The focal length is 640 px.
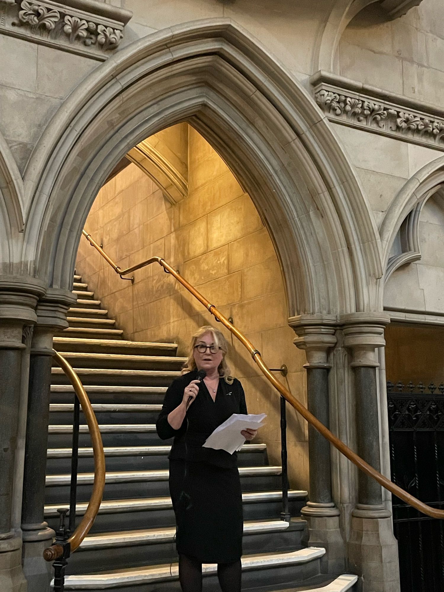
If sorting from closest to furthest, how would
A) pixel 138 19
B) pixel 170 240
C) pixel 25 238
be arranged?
pixel 25 238, pixel 138 19, pixel 170 240

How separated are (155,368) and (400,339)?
7.26 ft

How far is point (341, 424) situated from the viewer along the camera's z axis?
152 inches

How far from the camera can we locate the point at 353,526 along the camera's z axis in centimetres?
371

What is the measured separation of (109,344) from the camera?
528 cm

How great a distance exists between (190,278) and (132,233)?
156cm

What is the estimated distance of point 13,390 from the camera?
111 inches

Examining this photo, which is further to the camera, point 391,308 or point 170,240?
point 170,240

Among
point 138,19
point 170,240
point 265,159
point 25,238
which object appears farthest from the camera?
point 170,240

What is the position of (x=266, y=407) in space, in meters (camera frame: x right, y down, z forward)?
(0.32, 0.79, 4.56)

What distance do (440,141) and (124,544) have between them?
130 inches

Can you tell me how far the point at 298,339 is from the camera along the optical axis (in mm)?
3963

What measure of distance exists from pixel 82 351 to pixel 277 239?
76.5 inches

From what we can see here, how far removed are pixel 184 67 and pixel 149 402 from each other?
2.37 meters

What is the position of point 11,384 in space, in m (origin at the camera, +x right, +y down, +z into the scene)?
(-0.92, 0.39, 2.81)

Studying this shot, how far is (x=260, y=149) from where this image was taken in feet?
13.4

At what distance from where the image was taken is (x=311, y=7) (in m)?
3.96

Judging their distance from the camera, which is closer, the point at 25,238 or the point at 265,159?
the point at 25,238

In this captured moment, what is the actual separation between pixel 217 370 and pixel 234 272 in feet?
8.66

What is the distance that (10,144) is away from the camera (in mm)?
3010

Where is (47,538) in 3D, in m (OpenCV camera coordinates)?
(-0.79, 1.09, 2.90)

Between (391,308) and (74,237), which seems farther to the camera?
(391,308)

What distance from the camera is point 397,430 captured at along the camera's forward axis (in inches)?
157
